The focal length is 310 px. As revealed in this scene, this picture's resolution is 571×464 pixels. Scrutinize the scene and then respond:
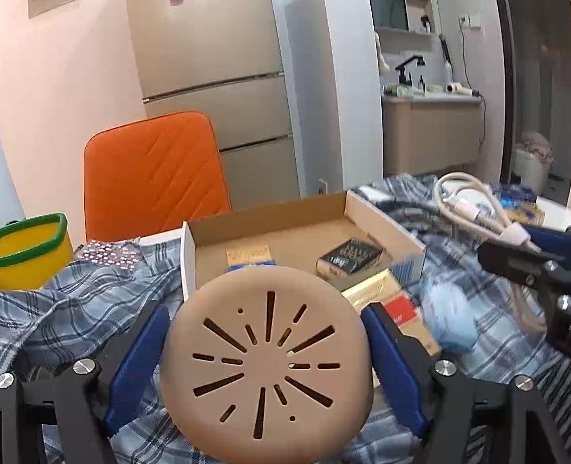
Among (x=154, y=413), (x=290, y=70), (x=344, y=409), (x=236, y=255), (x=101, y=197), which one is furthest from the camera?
(x=290, y=70)

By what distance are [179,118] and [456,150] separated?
61.65 inches

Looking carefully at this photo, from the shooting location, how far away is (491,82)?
1.45 m

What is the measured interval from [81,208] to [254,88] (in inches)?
44.99

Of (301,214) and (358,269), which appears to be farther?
(301,214)

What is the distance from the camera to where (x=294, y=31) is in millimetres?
1325

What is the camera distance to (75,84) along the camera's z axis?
111.3 cm

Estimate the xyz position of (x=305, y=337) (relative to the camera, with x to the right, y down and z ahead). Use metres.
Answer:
(0.007, 0.036, 0.099)

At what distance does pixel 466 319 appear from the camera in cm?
21.6

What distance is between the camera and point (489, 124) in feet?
5.24

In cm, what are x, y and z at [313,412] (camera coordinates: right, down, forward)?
(1.0, 5.8, 8.6)

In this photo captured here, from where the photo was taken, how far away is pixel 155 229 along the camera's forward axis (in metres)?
0.67

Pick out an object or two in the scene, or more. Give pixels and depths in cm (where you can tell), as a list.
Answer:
- cable (467, 201)
- open cardboard box (263, 211): 41.3 cm

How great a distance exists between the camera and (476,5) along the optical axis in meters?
1.27

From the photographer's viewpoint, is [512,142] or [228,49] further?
[512,142]

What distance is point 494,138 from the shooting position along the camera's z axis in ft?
5.23

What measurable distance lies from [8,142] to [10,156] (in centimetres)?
8.2

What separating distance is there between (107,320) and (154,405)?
0.09 m
